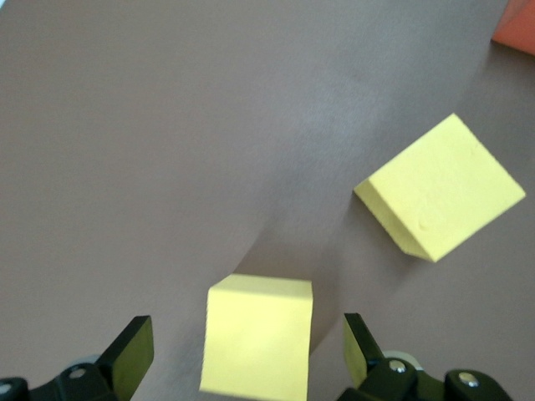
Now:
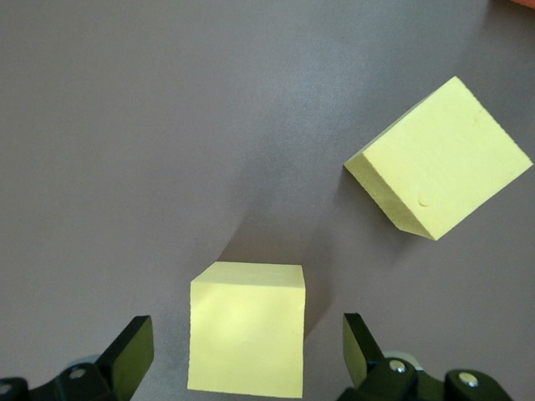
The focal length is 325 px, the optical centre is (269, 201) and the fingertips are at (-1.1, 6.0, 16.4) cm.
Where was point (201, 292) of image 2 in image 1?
[216, 300]
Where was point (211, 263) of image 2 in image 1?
[227, 275]
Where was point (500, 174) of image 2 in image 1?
[495, 202]
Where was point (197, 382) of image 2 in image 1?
[209, 385]
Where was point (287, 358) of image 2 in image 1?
[293, 364]
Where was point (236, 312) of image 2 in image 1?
[248, 319]
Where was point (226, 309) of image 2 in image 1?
[239, 317]
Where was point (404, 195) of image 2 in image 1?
[406, 218]
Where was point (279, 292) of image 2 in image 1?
[288, 303]
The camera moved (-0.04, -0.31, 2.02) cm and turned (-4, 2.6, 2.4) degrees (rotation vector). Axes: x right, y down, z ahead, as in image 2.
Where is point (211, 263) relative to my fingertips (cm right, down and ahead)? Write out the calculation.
Match in image 1: (227, 275)
Lens distortion: small
Without the rotation = (227, 275) rotated by (4, -2.6, -2.4) degrees = (215, 254)
Parallax in y = 254 − 263 = -9 px, too small to triangulate
Depth ≈ 23.3 cm
Right of the camera = (x − centre x) × depth ÷ focal length = (211 − 269) × 23.3 ÷ 325 = -4.2 cm
Down from the camera = (y − centre y) × depth ÷ focal length = (263 − 201) × 23.3 ÷ 325 = 4.4 cm
From the fingertips = (right, down, depth) − fingertips = (-4.2, 4.4, 23.3) − (-1.1, 6.0, 16.4) = (-3.1, -1.6, 6.9) cm
Between the fingers? no
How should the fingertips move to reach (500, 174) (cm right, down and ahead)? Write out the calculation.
Match in image 1: (495, 202)
Lens distortion: small
Without the rotation = (495, 202) rotated by (4, -2.6, -2.4) degrees = (474, 171)
Parallax in x = 474 − 500 = -26 px
Pixels from centre = 474 − 269 = 205 px
Depth = (focal length × move right − pixels from centre × move ahead) ÷ parallax = (325 × (-0.04) − 205 × 2.02) ÷ (-26) = (-13 − 414.1) ÷ (-26) = -427.1 ÷ (-26) = 16.4 cm
Right of the camera = (x − centre x) × depth ÷ focal length = (500 − 269) × 16.4 ÷ 325 = 11.7 cm
Down from the camera = (y − centre y) × depth ÷ focal length = (174 − 201) × 16.4 ÷ 325 = -1.4 cm
From the fingertips = (right, down, depth) − fingertips = (11.7, -1.4, 16.4) − (-1.1, 6.0, 16.4) = (12.8, -7.4, 0.0) cm
Between the fingers? no
